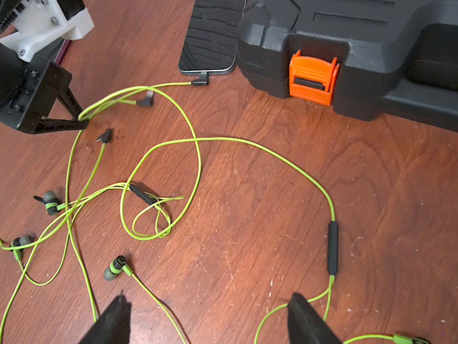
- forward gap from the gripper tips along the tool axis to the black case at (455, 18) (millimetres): 118
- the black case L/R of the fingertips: right
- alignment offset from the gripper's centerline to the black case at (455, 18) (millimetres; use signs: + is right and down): [148, -86]
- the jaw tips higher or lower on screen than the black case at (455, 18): lower
